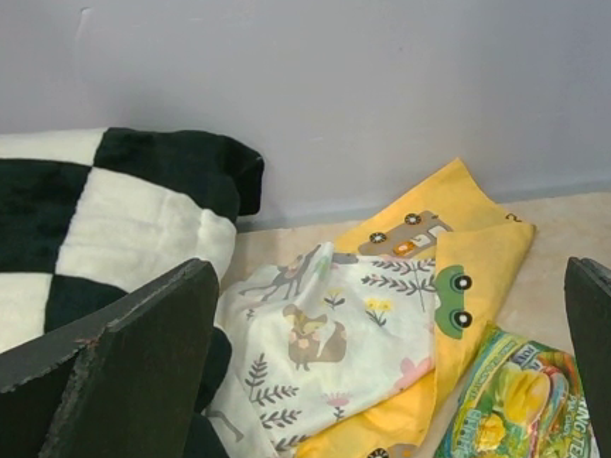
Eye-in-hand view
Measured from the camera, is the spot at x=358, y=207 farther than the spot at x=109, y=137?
Yes.
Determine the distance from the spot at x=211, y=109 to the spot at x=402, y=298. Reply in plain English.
The distance separating the spot at x=211, y=109 and the spot at x=402, y=298 is roughly 10.9 inches.
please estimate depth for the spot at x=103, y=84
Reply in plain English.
The photo places the spot at x=103, y=84 at a depth of 24.6 inches.
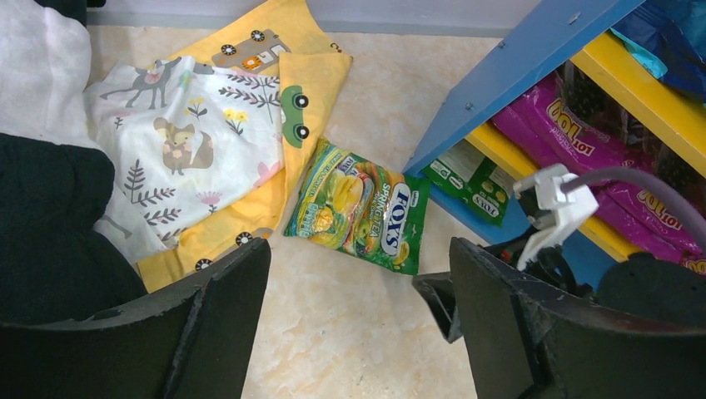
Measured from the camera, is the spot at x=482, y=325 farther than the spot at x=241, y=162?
No.
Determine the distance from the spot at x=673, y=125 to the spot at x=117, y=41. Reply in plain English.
The distance separating the spot at x=673, y=125 and the spot at x=117, y=41 is roughly 22.4 inches.
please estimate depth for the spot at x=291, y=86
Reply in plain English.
The photo places the spot at x=291, y=86 at a depth of 18.5 inches.
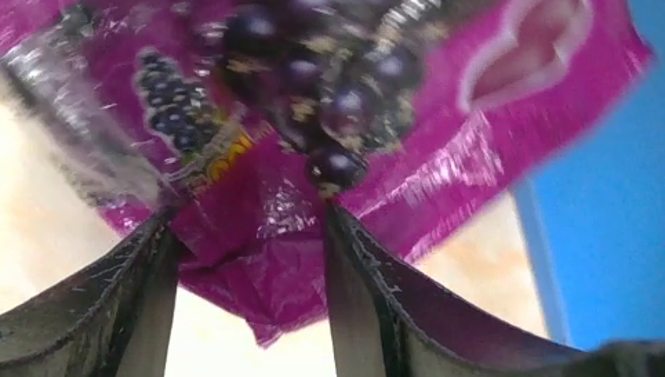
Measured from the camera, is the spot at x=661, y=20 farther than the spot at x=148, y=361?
Yes.
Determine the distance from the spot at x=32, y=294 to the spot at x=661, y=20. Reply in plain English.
The distance separating the spot at x=32, y=294 and the spot at x=661, y=20 is roughly 9.8 inches.
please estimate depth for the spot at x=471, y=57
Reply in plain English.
The photo places the spot at x=471, y=57 at a depth of 5.5 inches.
